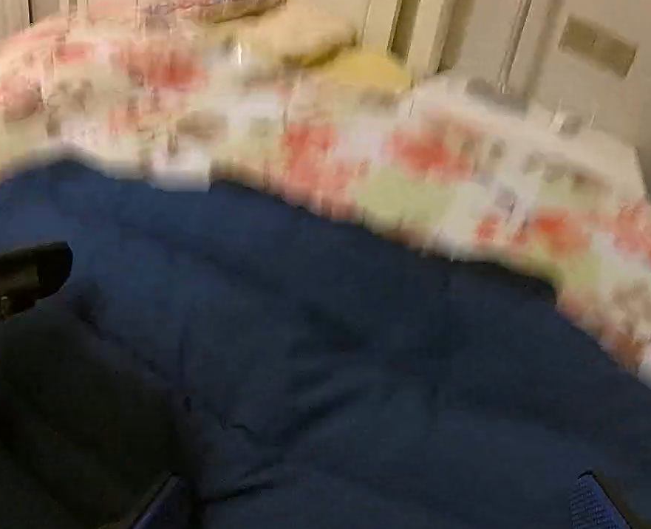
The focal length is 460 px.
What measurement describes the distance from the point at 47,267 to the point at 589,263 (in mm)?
312

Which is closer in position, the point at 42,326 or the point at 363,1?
the point at 42,326

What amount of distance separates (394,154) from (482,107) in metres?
0.62

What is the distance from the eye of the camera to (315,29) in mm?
952

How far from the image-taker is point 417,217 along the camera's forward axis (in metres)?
0.30

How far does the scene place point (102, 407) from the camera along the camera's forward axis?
0.12 m

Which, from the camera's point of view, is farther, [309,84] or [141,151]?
[309,84]

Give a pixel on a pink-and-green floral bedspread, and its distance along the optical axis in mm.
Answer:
[454, 173], 346 mm

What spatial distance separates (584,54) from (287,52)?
0.66 meters

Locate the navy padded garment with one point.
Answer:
(380, 380)

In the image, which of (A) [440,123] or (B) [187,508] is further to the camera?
(A) [440,123]

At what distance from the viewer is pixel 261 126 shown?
0.38 m

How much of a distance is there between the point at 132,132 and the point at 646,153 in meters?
1.08

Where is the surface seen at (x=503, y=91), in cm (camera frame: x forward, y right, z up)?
(95.4, 39.4, 41.8)

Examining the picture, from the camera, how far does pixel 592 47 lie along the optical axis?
83.6 cm

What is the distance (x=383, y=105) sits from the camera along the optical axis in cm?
43.4

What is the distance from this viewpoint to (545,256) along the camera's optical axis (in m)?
0.28

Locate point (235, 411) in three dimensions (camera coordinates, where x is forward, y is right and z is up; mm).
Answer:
(126, -27, -42)

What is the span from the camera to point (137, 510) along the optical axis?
0.08 m
